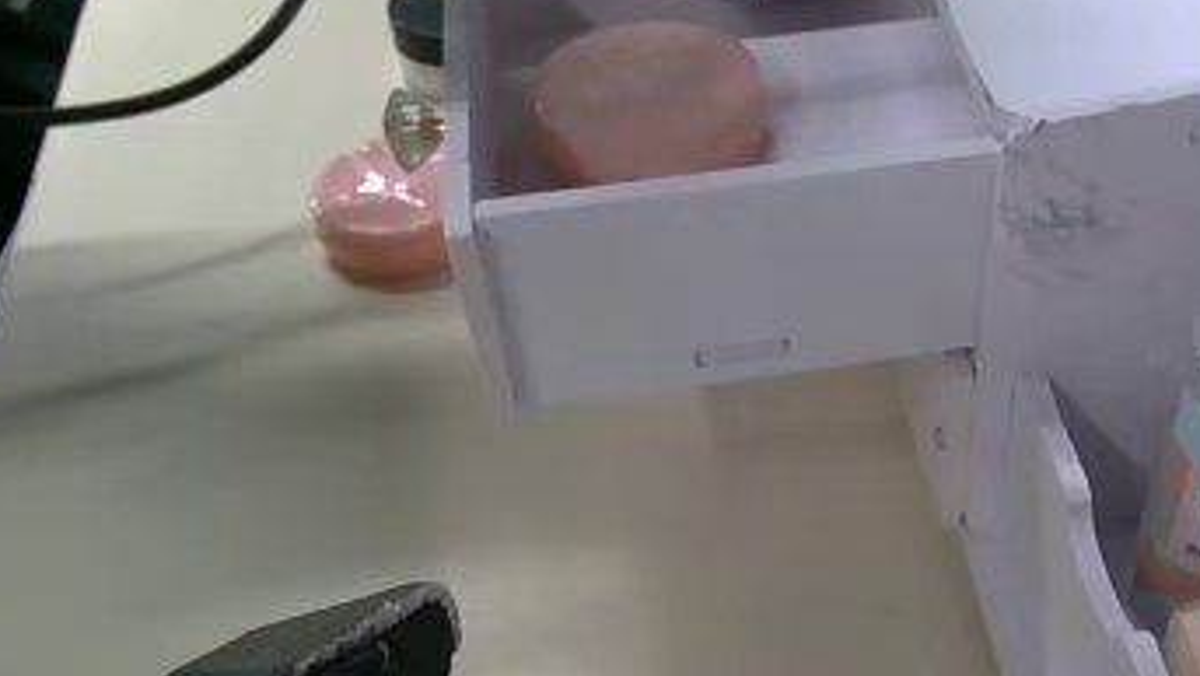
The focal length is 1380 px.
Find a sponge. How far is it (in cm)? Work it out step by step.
Pixel: (648, 103)
Endpoints: (537, 112), (763, 87)
Size in the image = √((763 − 537)² + (112 − 87)²) = 227 px
Real size ≈ 5.3 cm
Distance = focal length × real size / size in the image = 1380 × 5.3 / 227 = 32.2 cm
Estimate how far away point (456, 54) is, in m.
0.288
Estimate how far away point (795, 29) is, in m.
0.368
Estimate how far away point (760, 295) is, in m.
0.267
